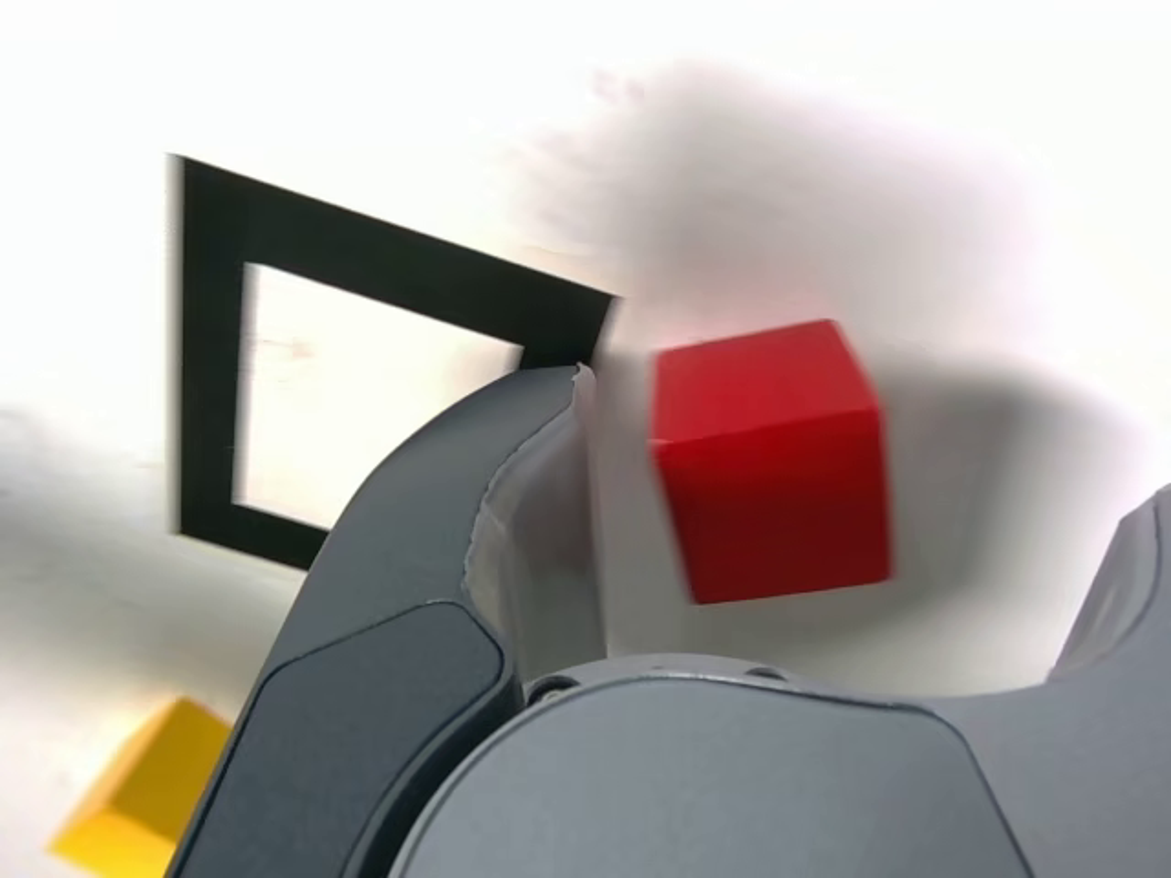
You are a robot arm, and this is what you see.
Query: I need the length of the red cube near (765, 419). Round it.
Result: around 2 inches
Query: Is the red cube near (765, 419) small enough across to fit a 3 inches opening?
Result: yes
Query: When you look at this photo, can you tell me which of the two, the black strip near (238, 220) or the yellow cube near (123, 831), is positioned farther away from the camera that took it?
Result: the yellow cube
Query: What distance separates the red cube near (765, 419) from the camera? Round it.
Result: around 5 inches
